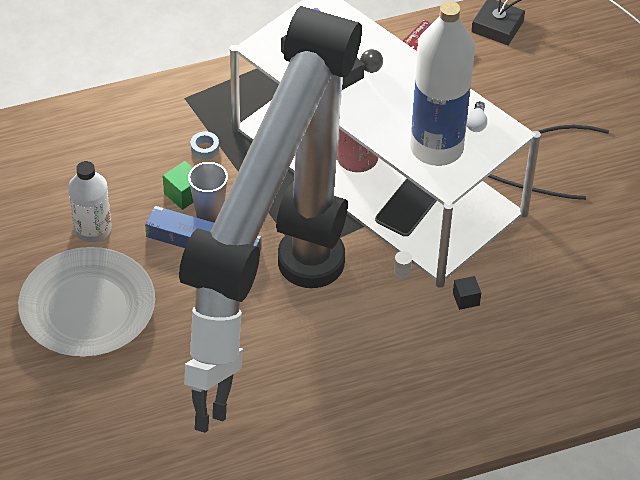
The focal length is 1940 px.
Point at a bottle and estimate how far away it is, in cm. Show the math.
Location: (89, 204)
Edges: (70, 203), (108, 199)
Size in the image = √((108 − 70)² + (203 − 199)²) = 38 px
True size ≈ 6.4 cm
Distance = focal length × true size / size in the image = 1940 × 6.4 / 38 = 326.7 cm
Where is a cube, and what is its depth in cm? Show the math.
Location: (467, 292)
Edges: (464, 278), (470, 307)
Size in the image = √((470 − 464)² + (307 − 278)²) = 30 px
True size ≈ 5.0 cm
Distance = focal length × true size / size in the image = 1940 × 5.0 / 30 = 323.3 cm
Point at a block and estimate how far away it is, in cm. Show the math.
Location: (178, 185)
Edges: (176, 166), (179, 206)
Size in the image = √((179 − 176)² + (206 − 166)²) = 40 px
True size ≈ 6.8 cm
Distance = focal length × true size / size in the image = 1940 × 6.8 / 40 = 329.8 cm
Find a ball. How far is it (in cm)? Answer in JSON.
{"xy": [372, 60], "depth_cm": 321.6}
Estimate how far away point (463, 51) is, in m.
2.938
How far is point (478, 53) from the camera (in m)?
3.566
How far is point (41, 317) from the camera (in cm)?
316.3
